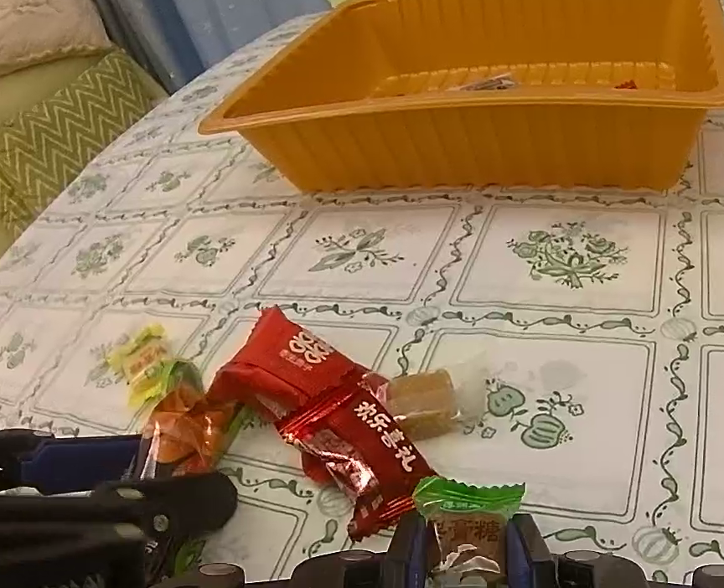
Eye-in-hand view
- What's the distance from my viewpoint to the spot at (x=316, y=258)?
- ~31 centimetres.
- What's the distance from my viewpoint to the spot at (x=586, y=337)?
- ~22 centimetres.
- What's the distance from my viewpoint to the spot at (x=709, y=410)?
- ~18 centimetres.
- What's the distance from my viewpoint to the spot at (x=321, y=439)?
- ~20 centimetres.
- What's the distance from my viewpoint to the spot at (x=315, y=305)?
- ~28 centimetres.
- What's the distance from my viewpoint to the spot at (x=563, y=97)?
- ~24 centimetres.
